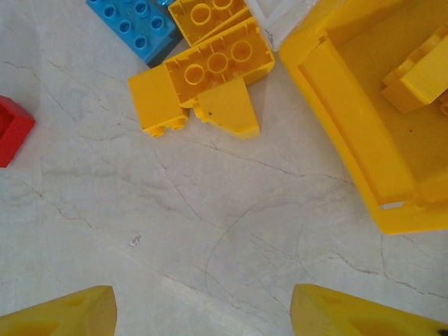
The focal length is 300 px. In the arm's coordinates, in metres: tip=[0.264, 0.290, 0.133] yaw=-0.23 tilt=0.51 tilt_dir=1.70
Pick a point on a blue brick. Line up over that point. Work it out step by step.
Blue brick: pixel (136, 23)
Where the gripper would land: (236, 239)
Error right in the image ≈ -0.062 m
Error up in the image ≈ 0.148 m
Image right, in the arm's axes = (cos(yaw), sin(yaw)) = (cos(-0.23), sin(-0.23)) = (0.974, -0.228)
Image up, in the arm's axes = (-sin(yaw), cos(yaw)) = (0.228, 0.974)
Move = error right · image right + error up · image up = -0.062 · (0.974, -0.228) + 0.148 · (0.228, 0.974) = (-0.027, 0.158) m
Goal = tip + move = (0.264, 0.290) + (-0.027, 0.158) = (0.237, 0.448) m
Length of the move = √((-0.027)² + 0.158²) = 0.160 m
Lined up already (within 0.02 m)? 0.160 ≥ 0.02, so no
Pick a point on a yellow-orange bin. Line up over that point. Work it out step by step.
Yellow-orange bin: pixel (340, 117)
Where the gripper would land: (236, 239)
Error right in the image ≈ 0.060 m
Error up in the image ≈ 0.072 m
Image right, in the arm's axes = (cos(yaw), sin(yaw)) = (cos(-0.23), sin(-0.23)) = (0.974, -0.228)
Image up, in the arm's axes = (-sin(yaw), cos(yaw)) = (0.228, 0.974)
Move = error right · image right + error up · image up = 0.060 · (0.974, -0.228) + 0.072 · (0.228, 0.974) = (0.075, 0.056) m
Goal = tip + move = (0.264, 0.290) + (0.075, 0.056) = (0.339, 0.346) m
Length of the move = √(0.075² + 0.056²) = 0.094 m
Lined up already (within 0.02 m)? 0.094 ≥ 0.02, so no
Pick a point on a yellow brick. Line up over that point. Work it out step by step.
Yellow brick: pixel (417, 72)
Where the gripper would land: (236, 239)
Error right in the image ≈ 0.097 m
Error up in the image ≈ 0.091 m
Image right, in the arm's axes = (cos(yaw), sin(yaw)) = (cos(-0.23), sin(-0.23)) = (0.974, -0.228)
Image up, in the arm's axes = (-sin(yaw), cos(yaw)) = (0.228, 0.974)
Move = error right · image right + error up · image up = 0.097 · (0.974, -0.228) + 0.091 · (0.228, 0.974) = (0.115, 0.067) m
Goal = tip + move = (0.264, 0.290) + (0.115, 0.067) = (0.379, 0.357) m
Length of the move = √(0.115² + 0.067²) = 0.133 m
Lined up already (within 0.02 m)? 0.133 ≥ 0.02, so no
